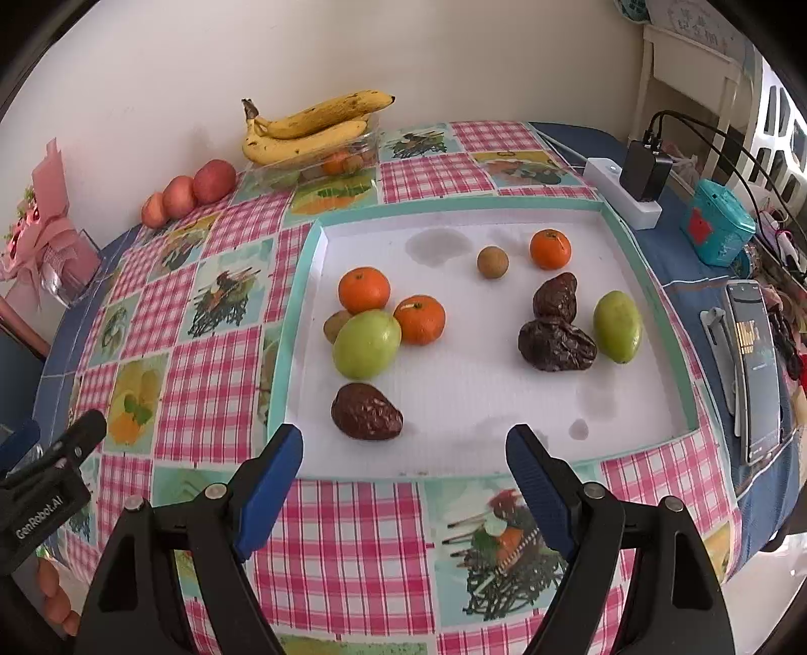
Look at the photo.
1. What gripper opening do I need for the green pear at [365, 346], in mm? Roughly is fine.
roughly 51 millimetres
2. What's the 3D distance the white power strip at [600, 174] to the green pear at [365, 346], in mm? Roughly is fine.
roughly 356 millimetres
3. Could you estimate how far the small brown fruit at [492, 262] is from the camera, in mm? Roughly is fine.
roughly 230 millimetres
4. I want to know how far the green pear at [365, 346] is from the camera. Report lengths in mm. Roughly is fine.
roughly 191 millimetres
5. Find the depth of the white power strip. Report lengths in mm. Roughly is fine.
roughly 282 millimetres
